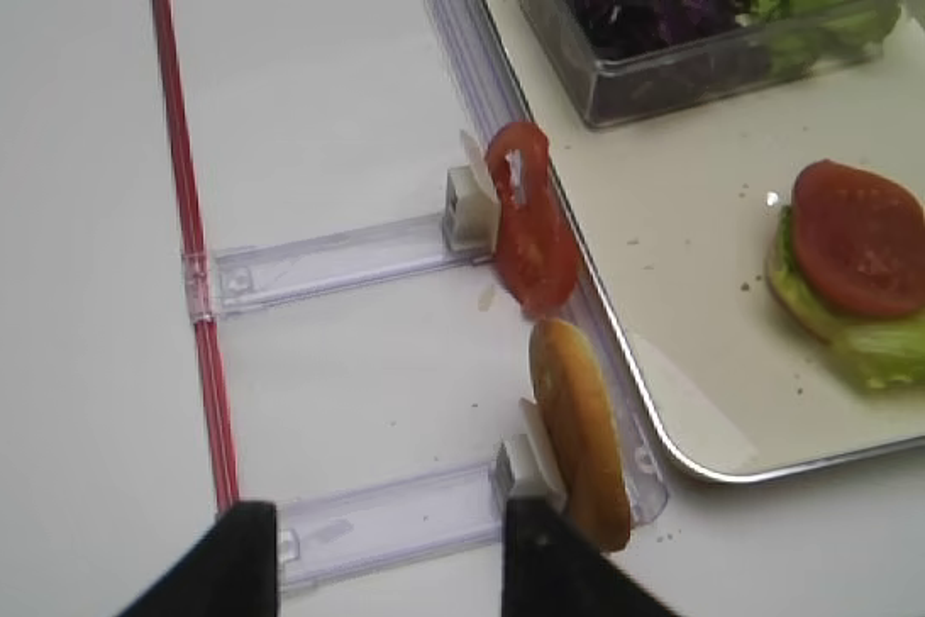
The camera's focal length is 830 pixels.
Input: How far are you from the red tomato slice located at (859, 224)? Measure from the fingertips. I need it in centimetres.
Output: 34.1
